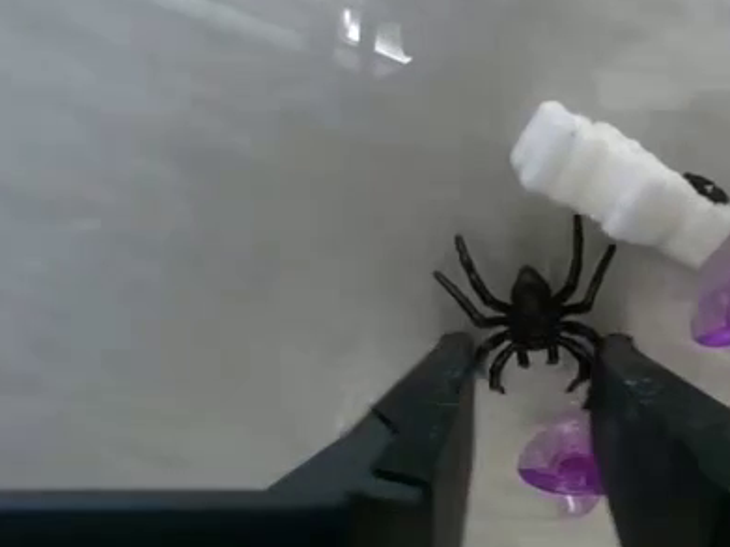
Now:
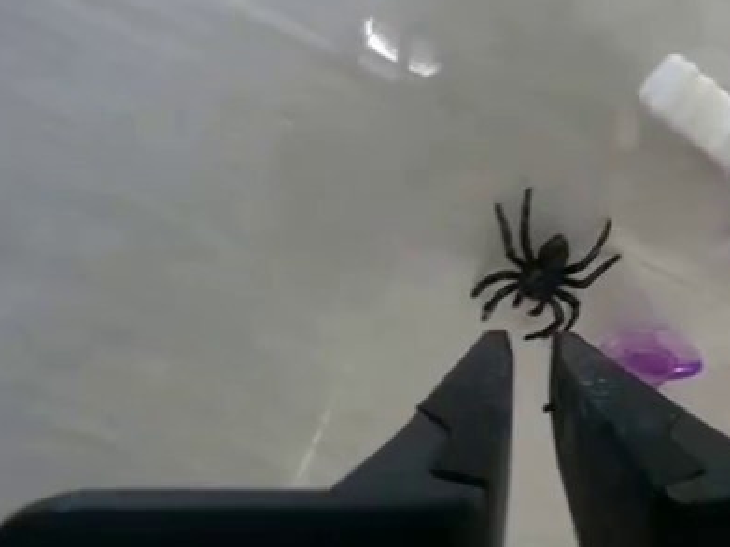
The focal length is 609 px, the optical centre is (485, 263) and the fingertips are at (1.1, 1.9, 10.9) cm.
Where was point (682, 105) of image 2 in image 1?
[560, 178]
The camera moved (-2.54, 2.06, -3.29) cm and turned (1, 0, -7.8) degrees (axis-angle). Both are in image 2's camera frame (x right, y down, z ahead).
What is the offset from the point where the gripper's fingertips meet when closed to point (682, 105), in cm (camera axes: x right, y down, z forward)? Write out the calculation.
Match in image 1: (560, 178)
Lens distortion: small
Corrected for the turn = (560, 178) rotated by (-1, 0, 7.8) degrees = (570, 200)
Disparity in x = 570 - 682 = -112 px
Pixels from centre = 570 - 485 = 85 px
Depth = (focal length × move right - pixels from centre × move ahead) / disparity = (609 × (-2.54) - 85 × (-3.29)) / (-112) = (-1546.86 - (-279.65)) / (-112) = -1267.21 / (-112) = 11.3 cm
Right of the camera = (x - centre x) × depth / focal length = (682 - 485) × 11.3 / 609 = 3.7 cm
Down from the camera = (y - centre y) × depth / focal length = (105 - 263) × 11.3 / 609 = -2.9 cm
From the fingertips = (right, down, depth) - fingertips = (3.7, -2.9, 11.3) - (1.1, 1.9, 10.9) = (2.6, -4.8, 0.4) cm
Between the fingers? no
